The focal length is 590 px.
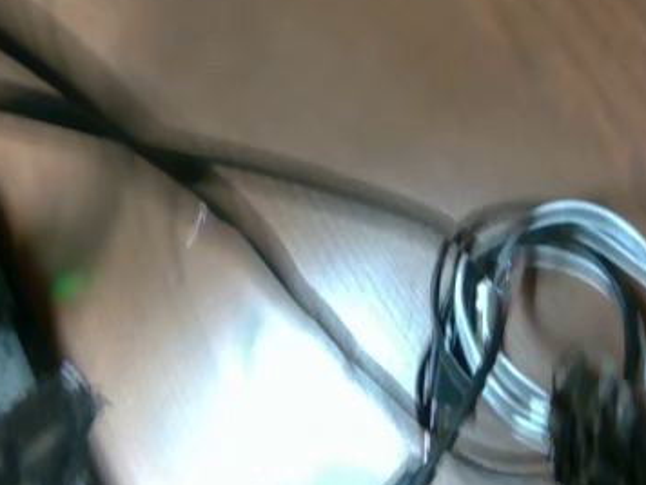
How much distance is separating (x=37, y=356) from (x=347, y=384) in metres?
0.250

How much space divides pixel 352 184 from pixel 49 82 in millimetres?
292

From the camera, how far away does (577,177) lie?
0.963ft

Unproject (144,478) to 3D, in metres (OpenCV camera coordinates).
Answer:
(-0.123, 0.162, 0.409)

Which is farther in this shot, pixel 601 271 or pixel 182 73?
pixel 182 73

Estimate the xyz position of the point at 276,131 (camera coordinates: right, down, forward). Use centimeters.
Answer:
(-3.0, -7.1, 37.3)

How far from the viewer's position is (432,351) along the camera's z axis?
0.323 meters

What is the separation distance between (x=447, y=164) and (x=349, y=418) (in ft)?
0.504

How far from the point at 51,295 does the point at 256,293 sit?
0.193m

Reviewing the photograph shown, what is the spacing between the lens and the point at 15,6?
500 millimetres

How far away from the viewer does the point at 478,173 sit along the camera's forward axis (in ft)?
1.035

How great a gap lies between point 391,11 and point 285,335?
20.4 centimetres

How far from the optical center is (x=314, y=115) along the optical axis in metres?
0.361

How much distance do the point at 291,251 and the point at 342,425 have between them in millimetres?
106

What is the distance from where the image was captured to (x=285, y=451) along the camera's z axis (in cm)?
36.1

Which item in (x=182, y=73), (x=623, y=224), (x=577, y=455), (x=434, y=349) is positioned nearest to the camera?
(x=577, y=455)

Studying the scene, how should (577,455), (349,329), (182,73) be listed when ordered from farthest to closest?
(182,73), (349,329), (577,455)

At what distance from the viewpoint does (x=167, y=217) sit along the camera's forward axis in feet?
1.344

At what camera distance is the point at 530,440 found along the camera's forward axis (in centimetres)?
29.9

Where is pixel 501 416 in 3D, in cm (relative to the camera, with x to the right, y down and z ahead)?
(9.0, 8.8, 30.6)

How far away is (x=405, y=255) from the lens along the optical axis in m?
0.332

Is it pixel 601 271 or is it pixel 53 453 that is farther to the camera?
pixel 601 271

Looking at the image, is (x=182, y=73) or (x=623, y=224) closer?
(x=623, y=224)
